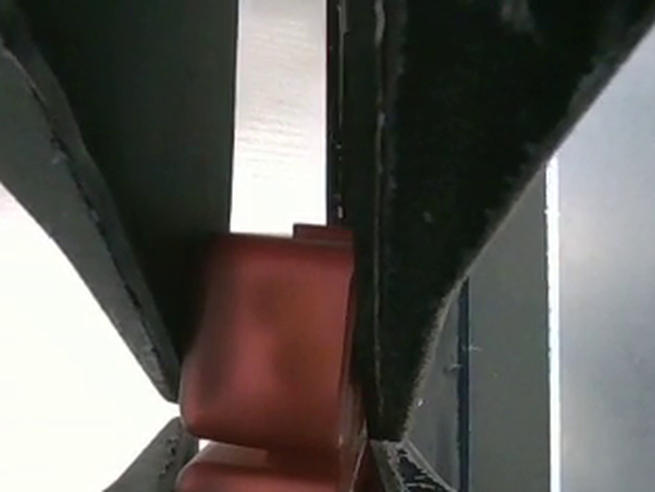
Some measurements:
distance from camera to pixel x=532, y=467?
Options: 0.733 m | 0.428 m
0.428 m

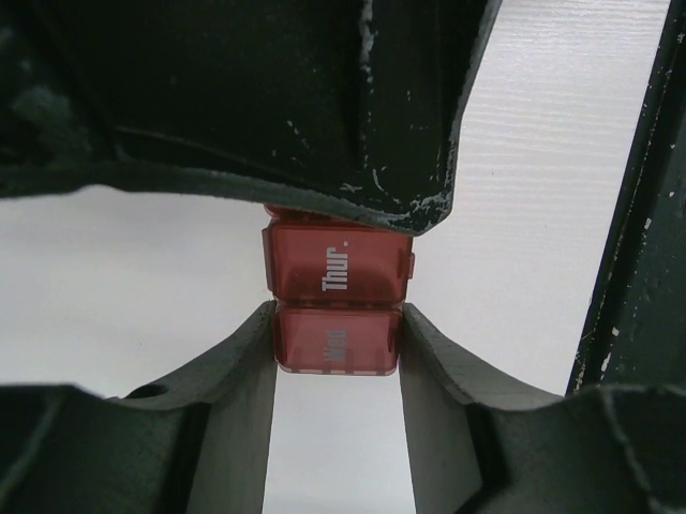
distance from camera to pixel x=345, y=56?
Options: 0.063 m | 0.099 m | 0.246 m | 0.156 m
0.063 m

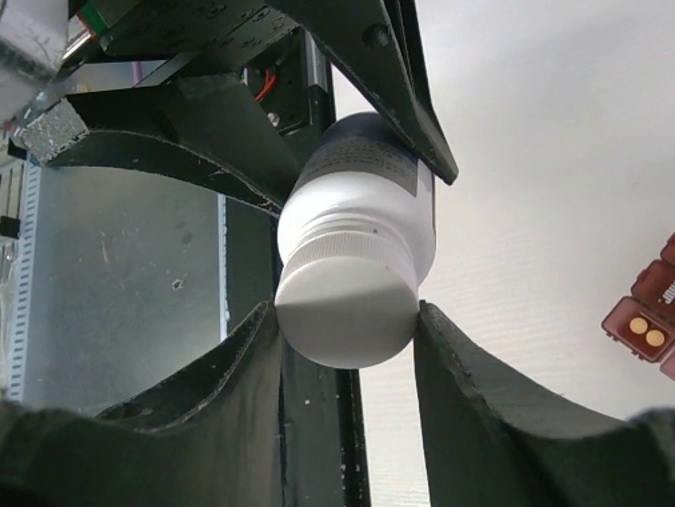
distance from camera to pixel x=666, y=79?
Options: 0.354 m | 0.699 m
0.354 m

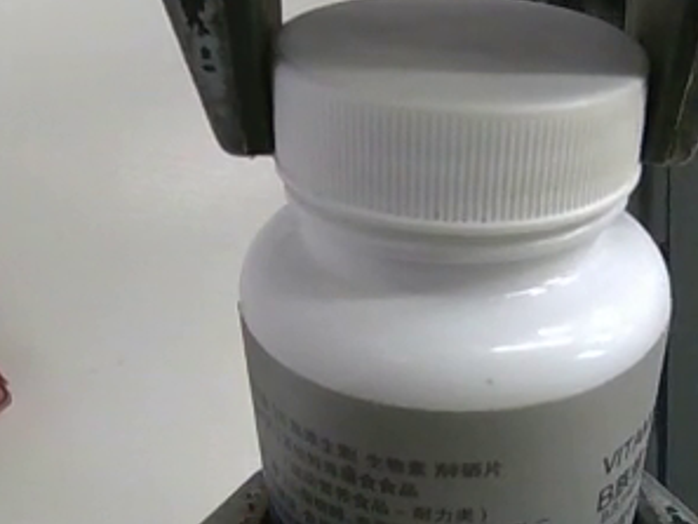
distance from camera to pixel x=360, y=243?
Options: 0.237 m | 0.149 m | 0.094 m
0.094 m

